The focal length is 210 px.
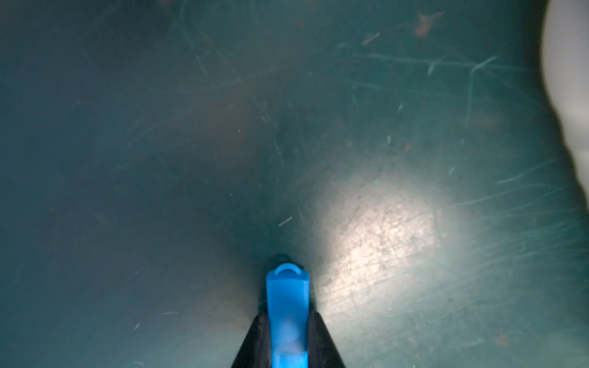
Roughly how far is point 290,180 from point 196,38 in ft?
0.169

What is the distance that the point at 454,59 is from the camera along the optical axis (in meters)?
0.065

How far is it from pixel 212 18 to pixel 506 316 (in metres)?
0.167

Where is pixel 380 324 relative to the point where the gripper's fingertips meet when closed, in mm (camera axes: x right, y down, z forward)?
(41, 8, 2)

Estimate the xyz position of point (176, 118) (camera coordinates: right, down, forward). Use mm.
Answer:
(-40, -23, 71)

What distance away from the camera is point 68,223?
8.2 centimetres

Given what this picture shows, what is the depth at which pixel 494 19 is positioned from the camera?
62 mm

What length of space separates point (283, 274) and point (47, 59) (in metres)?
0.105

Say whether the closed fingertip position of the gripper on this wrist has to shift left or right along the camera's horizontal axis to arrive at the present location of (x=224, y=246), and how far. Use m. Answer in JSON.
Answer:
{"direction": "left", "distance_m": 0.028}

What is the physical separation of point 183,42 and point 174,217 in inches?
2.25

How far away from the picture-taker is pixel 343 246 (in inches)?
3.33

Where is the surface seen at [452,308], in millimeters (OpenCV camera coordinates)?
(75, 51, 95)

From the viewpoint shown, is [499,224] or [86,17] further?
[499,224]

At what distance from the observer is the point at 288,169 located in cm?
7.6

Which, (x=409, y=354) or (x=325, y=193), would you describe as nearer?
(x=325, y=193)

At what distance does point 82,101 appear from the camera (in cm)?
6.9

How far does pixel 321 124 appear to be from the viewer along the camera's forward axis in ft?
0.233

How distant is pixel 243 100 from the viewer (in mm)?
69

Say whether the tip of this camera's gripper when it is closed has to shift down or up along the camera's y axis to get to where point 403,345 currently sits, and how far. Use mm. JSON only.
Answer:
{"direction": "down", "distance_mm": 21}

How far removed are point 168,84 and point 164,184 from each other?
0.033 metres

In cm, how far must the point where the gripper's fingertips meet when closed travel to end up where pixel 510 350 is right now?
11.4

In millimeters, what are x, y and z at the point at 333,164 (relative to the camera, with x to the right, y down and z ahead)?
(15, -9, 75)

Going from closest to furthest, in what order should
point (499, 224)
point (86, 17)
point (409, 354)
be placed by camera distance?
point (86, 17) → point (499, 224) → point (409, 354)

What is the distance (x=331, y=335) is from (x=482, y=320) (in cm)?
7.2

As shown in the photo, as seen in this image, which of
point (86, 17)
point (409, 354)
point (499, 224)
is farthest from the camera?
point (409, 354)

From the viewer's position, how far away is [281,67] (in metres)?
0.066
